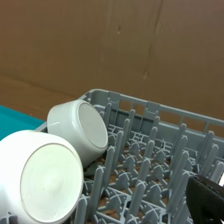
[request] Along the direction of approach, how far does the bowls at (34, 177) lie ahead of the tips?
[reply] approximately 8.1 centimeters
[request] Sideways adjustment for the bowls at (34, 177)?
[reply] left: 5.6 centimeters
